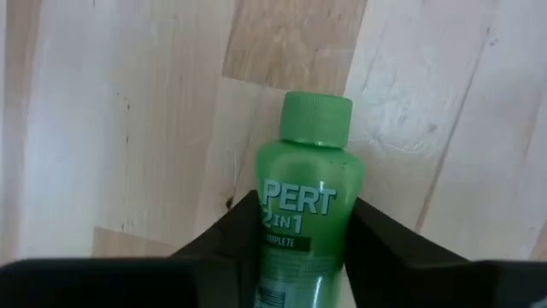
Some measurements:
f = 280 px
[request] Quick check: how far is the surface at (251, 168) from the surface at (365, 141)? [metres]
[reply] 0.035 meters
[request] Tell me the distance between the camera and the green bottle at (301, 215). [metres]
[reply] 0.076 meters
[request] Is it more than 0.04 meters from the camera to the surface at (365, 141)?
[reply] yes
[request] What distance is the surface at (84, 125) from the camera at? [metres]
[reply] 0.086 meters
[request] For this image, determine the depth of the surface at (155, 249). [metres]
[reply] 0.095 meters
